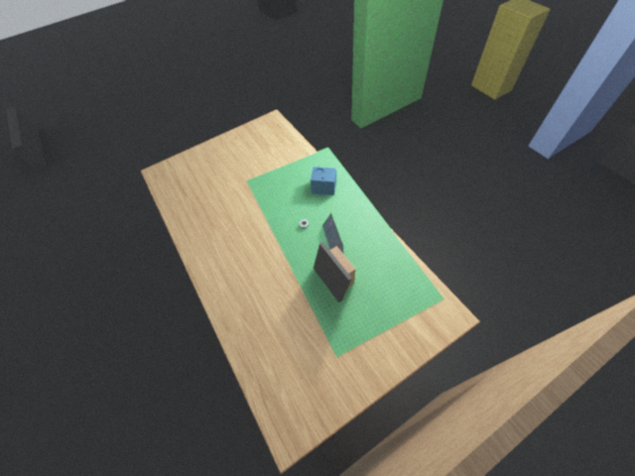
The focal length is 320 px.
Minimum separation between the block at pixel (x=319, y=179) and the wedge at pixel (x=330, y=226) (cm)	10.9
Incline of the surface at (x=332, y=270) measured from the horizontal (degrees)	73
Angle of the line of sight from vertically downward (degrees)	33
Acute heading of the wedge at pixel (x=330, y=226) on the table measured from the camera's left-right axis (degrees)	75
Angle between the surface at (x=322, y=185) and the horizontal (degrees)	88
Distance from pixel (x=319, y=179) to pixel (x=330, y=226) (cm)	16.1
